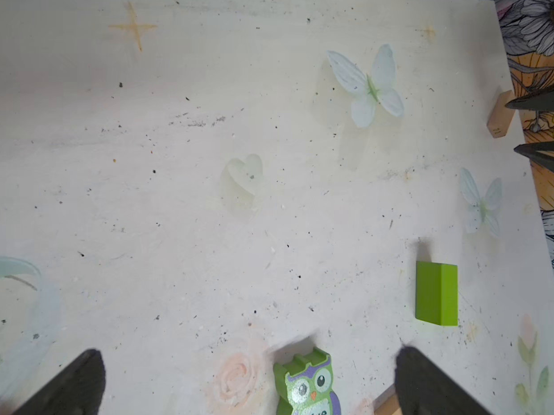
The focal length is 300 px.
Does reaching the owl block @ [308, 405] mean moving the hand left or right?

right

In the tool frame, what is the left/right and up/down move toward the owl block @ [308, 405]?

right by 1.9 in / down by 6.5 in

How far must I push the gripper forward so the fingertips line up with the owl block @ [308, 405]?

3.4 in

